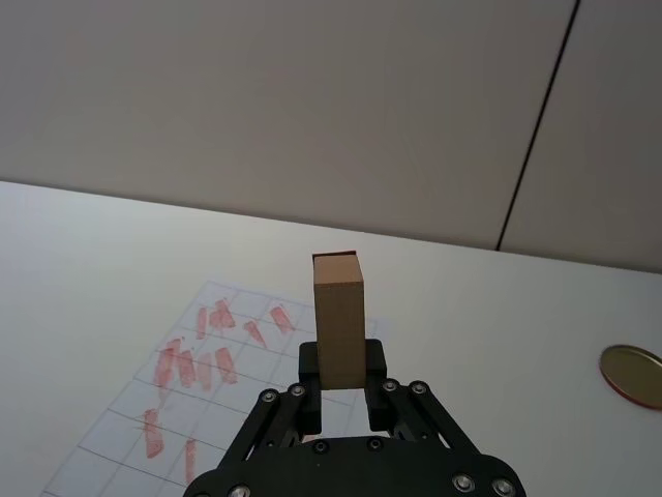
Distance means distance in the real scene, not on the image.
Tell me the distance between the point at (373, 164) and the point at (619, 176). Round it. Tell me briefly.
About 0.24 meters.
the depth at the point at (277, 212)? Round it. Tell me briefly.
Approximately 0.52 meters.
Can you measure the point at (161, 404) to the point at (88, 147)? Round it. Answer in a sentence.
That's roughly 0.38 meters.
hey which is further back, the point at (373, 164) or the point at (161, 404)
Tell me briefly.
The point at (373, 164).
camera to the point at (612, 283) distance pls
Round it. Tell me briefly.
Roughly 0.43 meters.
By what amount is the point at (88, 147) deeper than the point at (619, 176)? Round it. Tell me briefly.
by 0.15 meters
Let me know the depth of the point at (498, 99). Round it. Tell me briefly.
Depth: 0.37 meters.
